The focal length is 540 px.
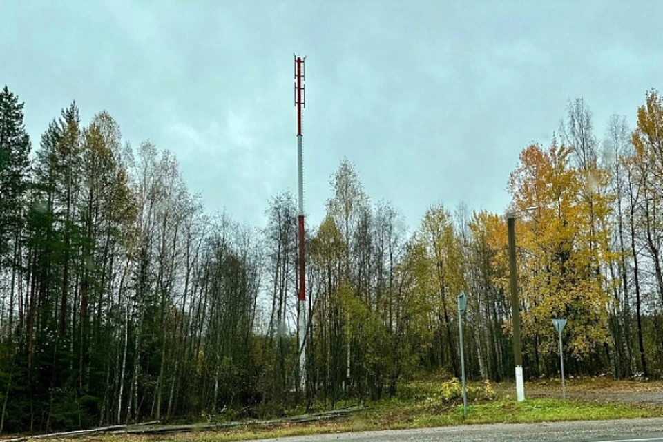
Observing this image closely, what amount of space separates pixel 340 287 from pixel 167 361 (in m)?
9.62

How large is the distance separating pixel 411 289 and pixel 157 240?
13.1 metres

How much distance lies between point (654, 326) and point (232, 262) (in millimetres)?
26607

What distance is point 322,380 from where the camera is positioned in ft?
84.8

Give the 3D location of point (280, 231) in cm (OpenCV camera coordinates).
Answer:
(-290, 57, 3053)

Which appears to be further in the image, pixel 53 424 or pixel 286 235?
pixel 286 235

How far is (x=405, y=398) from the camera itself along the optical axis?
25.4 m

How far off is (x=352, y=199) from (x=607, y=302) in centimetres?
1470

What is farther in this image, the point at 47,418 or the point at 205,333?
the point at 205,333

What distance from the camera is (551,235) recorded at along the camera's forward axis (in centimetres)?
2708

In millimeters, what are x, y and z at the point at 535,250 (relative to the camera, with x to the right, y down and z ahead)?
(10610, 1526, 27828)

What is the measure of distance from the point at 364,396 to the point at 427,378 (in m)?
5.97

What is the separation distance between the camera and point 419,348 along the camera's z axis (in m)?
26.6

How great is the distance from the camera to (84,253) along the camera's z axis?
25.3 meters

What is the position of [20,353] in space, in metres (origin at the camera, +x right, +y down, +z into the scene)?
(-14.43, 6.13, 24.83)

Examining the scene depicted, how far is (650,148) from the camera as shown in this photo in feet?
86.5

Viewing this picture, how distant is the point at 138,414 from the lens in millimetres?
26125

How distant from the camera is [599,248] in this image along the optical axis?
2692 centimetres

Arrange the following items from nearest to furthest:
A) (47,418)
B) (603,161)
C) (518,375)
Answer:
(518,375)
(47,418)
(603,161)

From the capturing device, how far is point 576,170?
28469 mm

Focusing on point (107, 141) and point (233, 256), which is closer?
point (107, 141)

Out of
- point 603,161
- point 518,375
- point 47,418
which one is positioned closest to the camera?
point 518,375

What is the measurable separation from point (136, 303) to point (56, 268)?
428 cm
